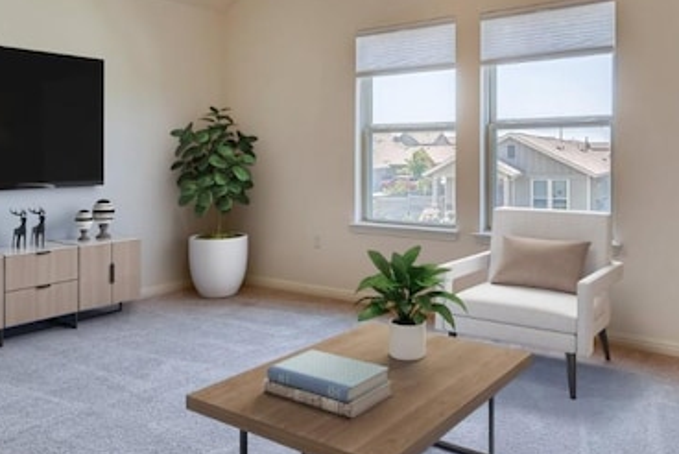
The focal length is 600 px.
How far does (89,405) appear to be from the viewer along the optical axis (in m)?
3.18

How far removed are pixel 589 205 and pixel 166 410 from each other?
2.74 metres

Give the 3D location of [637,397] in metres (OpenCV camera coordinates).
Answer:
(1.47, 0.84, 2.91)

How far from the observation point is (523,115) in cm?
404

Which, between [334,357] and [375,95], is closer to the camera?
[334,357]

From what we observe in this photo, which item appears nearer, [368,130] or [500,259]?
[500,259]

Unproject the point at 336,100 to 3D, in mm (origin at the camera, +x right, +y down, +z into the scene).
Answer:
(-13, -1072, 5032)

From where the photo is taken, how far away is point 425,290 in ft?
7.49

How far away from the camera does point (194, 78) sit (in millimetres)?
5641

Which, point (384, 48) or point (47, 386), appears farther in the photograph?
point (384, 48)

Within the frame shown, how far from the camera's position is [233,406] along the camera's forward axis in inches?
76.9

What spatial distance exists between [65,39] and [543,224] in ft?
12.4

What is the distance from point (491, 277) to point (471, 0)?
2005 millimetres

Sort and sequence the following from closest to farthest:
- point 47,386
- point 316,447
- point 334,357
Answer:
point 316,447
point 334,357
point 47,386

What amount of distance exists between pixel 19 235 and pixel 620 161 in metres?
4.05

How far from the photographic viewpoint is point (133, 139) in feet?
17.2

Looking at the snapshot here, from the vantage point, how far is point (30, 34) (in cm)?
455

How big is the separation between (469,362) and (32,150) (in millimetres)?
3684

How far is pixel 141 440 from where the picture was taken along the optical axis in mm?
2768

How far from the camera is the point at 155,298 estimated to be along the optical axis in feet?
17.7

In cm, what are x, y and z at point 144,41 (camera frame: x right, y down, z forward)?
(-164, -159, 524)

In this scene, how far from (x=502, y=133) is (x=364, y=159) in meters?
1.29

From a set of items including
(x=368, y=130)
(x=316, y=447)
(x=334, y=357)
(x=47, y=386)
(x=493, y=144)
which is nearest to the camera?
(x=316, y=447)
